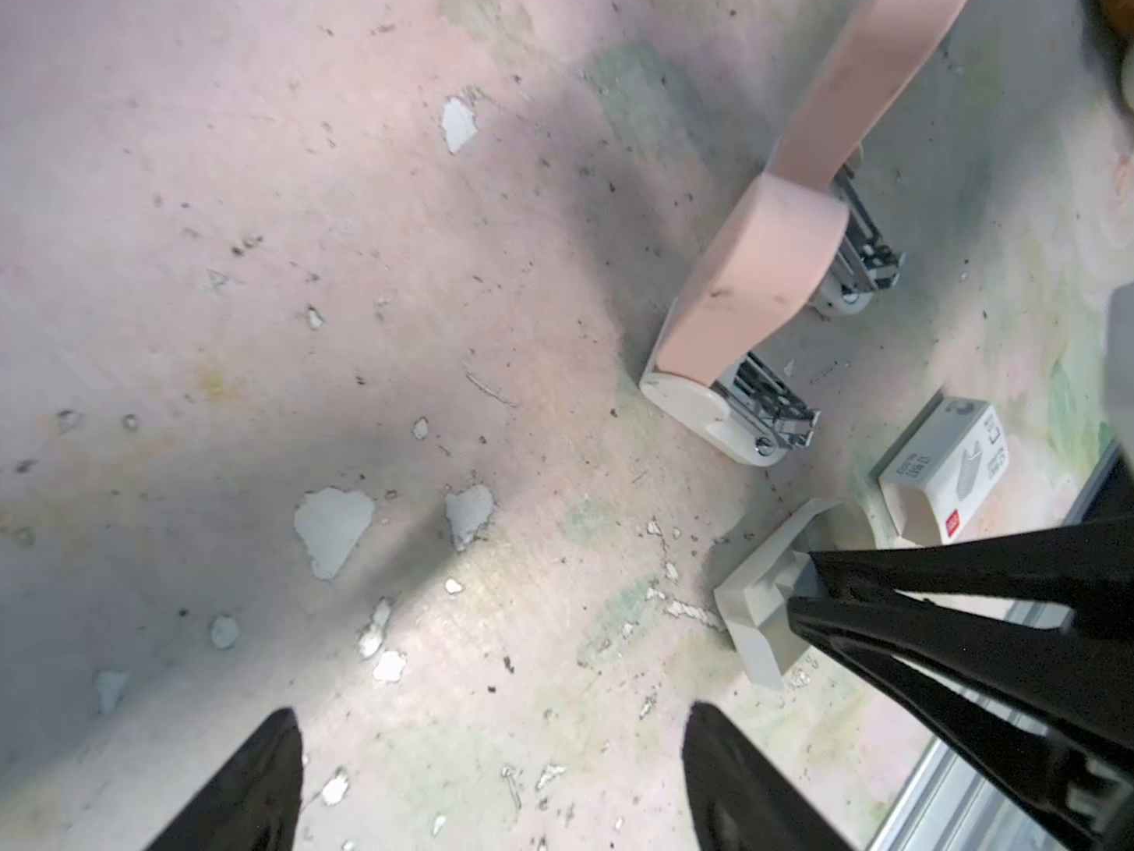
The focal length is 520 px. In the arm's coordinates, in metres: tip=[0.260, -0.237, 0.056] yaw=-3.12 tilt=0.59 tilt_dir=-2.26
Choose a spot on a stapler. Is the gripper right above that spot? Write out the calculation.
Stapler: pixel (757, 280)
Spot straight below the gripper: (412, 629)
Error right in the picture ≈ 0.046 m
Error up in the picture ≈ 0.075 m
Picture right, in the arm's axes = (cos(yaw), sin(yaw)) = (cos(-3.12), sin(-3.12)) = (-1.000, -0.022)
Picture up, in the arm's axes = (-sin(yaw), cos(yaw)) = (0.022, -1.000)
Move = error right × picture right + error up × picture up = 0.046 × (-1.000, -0.022) + 0.075 × (0.022, -1.000) = (-0.044, -0.076) m
New position = tip + move = (0.260, -0.237) + (-0.044, -0.076) = (0.216, -0.313) m
Distance to move = √((-0.044)² + (-0.076)²) = 0.088 m
Lined up (within 0.02 m)? 0.088 ≥ 0.02, so no
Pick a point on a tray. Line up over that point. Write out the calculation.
Tray: pixel (757, 604)
Spot straight below the gripper: (412, 629)
Error right in the picture ≈ 0.112 m
Error up in the picture ≈ -0.006 m (measured parallel to the ground, though from here the point appears above the landing spot)
Picture right, in the arm's axes = (cos(yaw), sin(yaw)) = (cos(-3.12), sin(-3.12)) = (-1.000, -0.022)
Picture up, in the arm's axes = (-sin(yaw), cos(yaw)) = (0.022, -1.000)
Move = error right × picture right + error up × picture up = 0.112 × (-1.000, -0.022) + (-0.006) × (0.022, -1.000) = (-0.112, 0.004) m
New position = tip + move = (0.260, -0.237) + (-0.112, 0.004) = (0.148, -0.233) m
Distance to move = √((-0.112)² + 0.004²) = 0.112 m
Lined up already (within 0.02 m)? 0.112 ≥ 0.02, so no
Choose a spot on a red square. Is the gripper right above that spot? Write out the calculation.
Red square: pixel (953, 523)
Spot straight below the gripper: (412, 629)
Error right in the picture ≈ 0.212 m
Error up in the picture ≈ 0.011 m
Picture right, in the arm's axes = (cos(yaw), sin(yaw)) = (cos(-3.12), sin(-3.12)) = (-1.000, -0.022)
Picture up, in the arm's axes = (-sin(yaw), cos(yaw)) = (0.022, -1.000)
Move = error right × picture right + error up × picture up = 0.212 × (-1.000, -0.022) + 0.011 × (0.022, -1.000) = (-0.212, -0.016) m
New position = tip + move = (0.260, -0.237) + (-0.212, -0.016) = (0.048, -0.253) m
Distance to move = √((-0.212)² + (-0.016)²) = 0.213 m
Lined up (within 0.02 m)? 0.213 ≥ 0.02, so no
